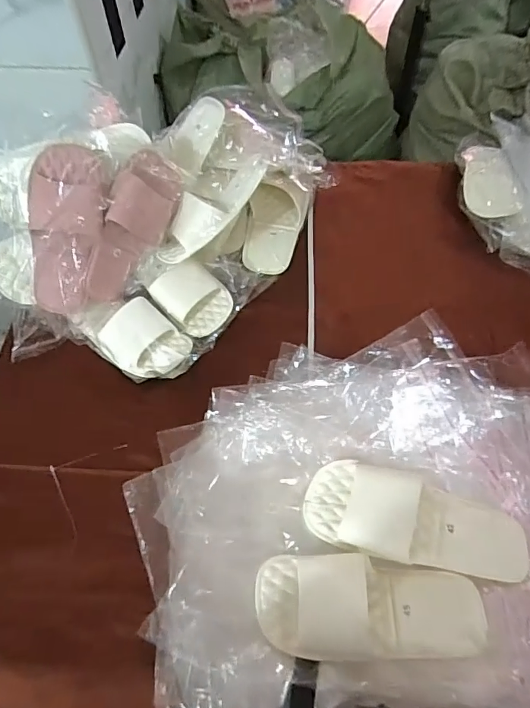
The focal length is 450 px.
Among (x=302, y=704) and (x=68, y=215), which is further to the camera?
(x=68, y=215)

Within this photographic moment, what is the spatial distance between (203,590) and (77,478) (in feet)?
0.78

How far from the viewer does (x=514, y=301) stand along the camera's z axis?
71.6 centimetres

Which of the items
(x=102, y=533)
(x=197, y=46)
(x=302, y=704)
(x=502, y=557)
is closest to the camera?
(x=302, y=704)

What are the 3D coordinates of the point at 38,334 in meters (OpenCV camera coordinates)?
(-0.333, -0.029, 0.659)

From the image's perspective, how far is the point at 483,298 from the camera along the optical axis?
2.346 ft

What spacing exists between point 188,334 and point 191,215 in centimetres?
18.5

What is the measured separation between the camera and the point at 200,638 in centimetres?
44.5

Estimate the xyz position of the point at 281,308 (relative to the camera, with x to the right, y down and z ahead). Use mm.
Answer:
(28, -74, 732)

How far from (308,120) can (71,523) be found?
149.5 cm

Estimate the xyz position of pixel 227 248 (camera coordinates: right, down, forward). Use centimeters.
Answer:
(-6.7, -18.7, 79.4)

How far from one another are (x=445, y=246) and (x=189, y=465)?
21.95 inches

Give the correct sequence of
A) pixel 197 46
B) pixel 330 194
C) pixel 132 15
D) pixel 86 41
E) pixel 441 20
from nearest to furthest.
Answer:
pixel 330 194 < pixel 86 41 < pixel 132 15 < pixel 197 46 < pixel 441 20

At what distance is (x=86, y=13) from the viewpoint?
3.582ft

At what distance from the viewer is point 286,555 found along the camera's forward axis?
1.647 feet

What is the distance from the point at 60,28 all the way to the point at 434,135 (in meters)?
1.29

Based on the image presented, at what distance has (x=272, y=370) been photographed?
25.88 inches

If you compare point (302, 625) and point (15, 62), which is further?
point (15, 62)

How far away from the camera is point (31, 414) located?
24.68 inches

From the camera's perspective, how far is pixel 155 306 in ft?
2.25

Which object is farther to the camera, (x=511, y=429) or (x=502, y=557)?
(x=511, y=429)

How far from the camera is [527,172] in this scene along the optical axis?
2.566 ft

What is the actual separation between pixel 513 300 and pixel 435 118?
1.26 meters
